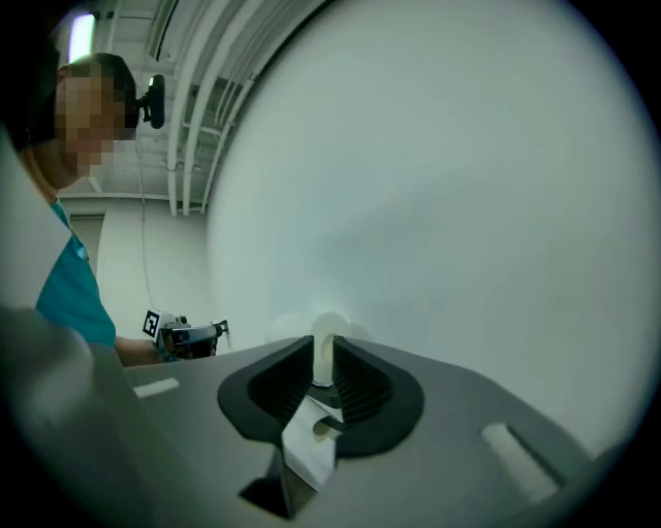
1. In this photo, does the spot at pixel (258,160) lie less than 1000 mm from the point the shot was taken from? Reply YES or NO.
YES
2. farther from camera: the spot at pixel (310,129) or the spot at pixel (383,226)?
The spot at pixel (310,129) is the farther one.
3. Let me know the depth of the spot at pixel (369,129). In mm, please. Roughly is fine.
Around 211 mm.
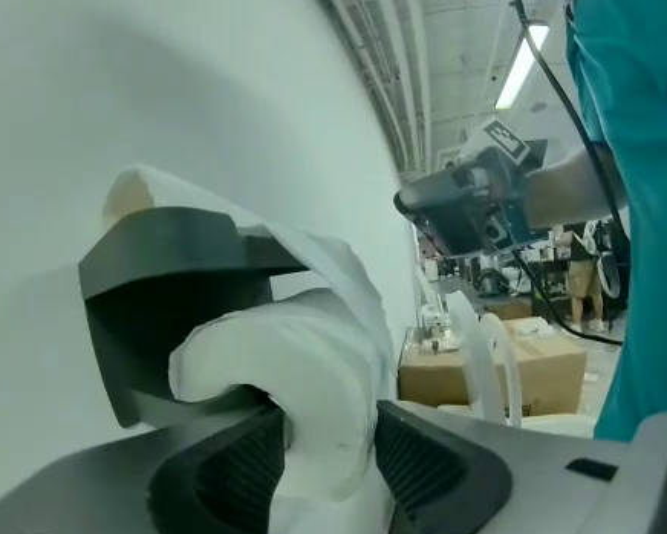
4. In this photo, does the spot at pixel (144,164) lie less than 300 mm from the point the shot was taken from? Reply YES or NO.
YES
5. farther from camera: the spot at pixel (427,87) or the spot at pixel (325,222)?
The spot at pixel (427,87) is the farther one.
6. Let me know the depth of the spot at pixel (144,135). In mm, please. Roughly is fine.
Around 129 mm.
